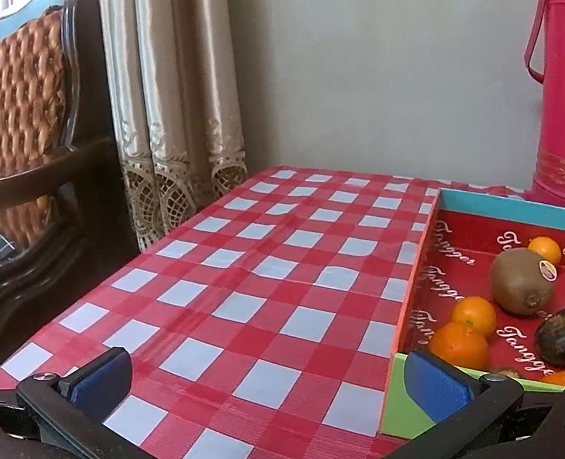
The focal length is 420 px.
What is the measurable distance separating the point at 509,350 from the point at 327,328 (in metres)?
0.128

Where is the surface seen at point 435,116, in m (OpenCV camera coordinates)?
(0.226, -0.168, 0.569)

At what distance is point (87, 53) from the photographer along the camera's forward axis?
0.637 m

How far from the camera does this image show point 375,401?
21.8 centimetres

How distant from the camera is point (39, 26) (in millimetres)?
654

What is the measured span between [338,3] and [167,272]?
472 millimetres

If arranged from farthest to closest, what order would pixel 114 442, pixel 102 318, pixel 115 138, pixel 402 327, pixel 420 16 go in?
pixel 115 138 > pixel 420 16 > pixel 102 318 > pixel 402 327 > pixel 114 442

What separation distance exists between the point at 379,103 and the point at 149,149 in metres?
0.361

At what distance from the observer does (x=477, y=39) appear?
1.636 feet

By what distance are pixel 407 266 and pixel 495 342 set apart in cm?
11.8

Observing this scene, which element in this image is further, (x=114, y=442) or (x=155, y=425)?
(x=155, y=425)

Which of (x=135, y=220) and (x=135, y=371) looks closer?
(x=135, y=371)

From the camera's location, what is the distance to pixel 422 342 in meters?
0.257

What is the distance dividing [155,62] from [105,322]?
1.351ft

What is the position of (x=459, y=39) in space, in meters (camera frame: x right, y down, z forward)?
(0.253, -0.273, 0.512)

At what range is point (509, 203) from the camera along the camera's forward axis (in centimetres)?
33.9

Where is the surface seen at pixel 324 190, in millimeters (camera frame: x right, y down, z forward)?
(55, -51, 541)

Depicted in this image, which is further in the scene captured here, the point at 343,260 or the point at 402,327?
the point at 343,260

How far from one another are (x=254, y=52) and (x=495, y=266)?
0.532 meters

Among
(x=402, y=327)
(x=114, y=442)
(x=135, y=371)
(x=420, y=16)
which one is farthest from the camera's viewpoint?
(x=420, y=16)

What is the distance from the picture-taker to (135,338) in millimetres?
280

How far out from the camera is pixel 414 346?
255 millimetres

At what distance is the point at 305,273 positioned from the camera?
0.352 meters
